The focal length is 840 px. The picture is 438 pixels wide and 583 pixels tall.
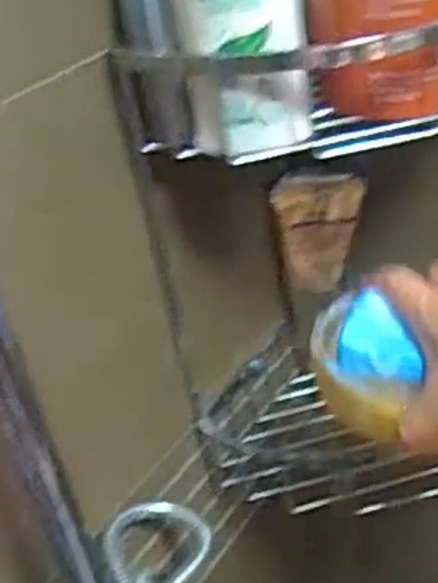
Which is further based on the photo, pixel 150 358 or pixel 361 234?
pixel 361 234

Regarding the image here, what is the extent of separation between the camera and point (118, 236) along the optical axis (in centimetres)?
55.1

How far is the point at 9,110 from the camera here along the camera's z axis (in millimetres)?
435

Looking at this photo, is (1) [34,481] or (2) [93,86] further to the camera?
(2) [93,86]

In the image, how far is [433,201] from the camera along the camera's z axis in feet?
2.175

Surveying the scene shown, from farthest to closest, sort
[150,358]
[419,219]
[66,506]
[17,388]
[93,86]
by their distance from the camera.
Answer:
[419,219] > [150,358] > [93,86] > [66,506] > [17,388]

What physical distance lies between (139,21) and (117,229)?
0.132 metres

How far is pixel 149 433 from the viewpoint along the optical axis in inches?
24.69

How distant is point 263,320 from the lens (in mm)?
713

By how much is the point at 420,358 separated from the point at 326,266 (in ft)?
0.795

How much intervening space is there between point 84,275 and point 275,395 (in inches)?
11.20

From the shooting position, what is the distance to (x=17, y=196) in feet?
1.514

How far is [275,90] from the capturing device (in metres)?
0.468

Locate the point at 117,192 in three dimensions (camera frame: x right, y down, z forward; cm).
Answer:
(-6.4, -6.3, 53.6)

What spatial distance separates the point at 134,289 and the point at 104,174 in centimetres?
9.1

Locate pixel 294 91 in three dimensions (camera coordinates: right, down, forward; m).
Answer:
(0.042, -0.112, 0.468)

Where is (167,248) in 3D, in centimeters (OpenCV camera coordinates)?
(-3.5, -3.0, 58.8)

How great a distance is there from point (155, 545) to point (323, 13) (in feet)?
1.370

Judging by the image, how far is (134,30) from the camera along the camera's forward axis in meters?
0.488

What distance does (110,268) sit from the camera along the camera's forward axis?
55.4 cm

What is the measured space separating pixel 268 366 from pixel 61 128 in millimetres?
340

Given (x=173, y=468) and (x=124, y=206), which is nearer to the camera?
(x=124, y=206)

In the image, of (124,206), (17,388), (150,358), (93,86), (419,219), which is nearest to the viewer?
(17,388)
